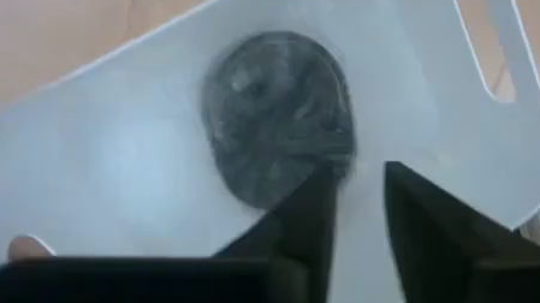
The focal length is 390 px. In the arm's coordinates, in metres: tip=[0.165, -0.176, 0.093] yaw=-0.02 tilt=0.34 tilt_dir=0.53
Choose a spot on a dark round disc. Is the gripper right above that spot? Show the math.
Dark round disc: at (278, 119)
Where the gripper would land: (290, 112)
Gap right in the picture ≈ -0.007 m
Gap up in the picture ≈ -0.004 m
Picture right, in the arm's axes = (cos(yaw), sin(yaw)) = (cos(-0.02), sin(-0.02)) = (1.000, -0.020)
Picture up, in the arm's axes = (-sin(yaw), cos(yaw)) = (0.020, 1.000)
Move = gap right * picture right + gap up * picture up = -0.007 * (1.000, -0.020) + (-0.004) * (0.020, 1.000) = (-0.007, -0.004) m
Target = tip + move = (0.165, -0.176) + (-0.007, -0.004) = (0.158, -0.180) m
Distance to move = sqrt((-0.007)^2 + (-0.004)^2) = 0.008 m
Lined up (within 0.02 m)? 0.008 < 0.02, so yes
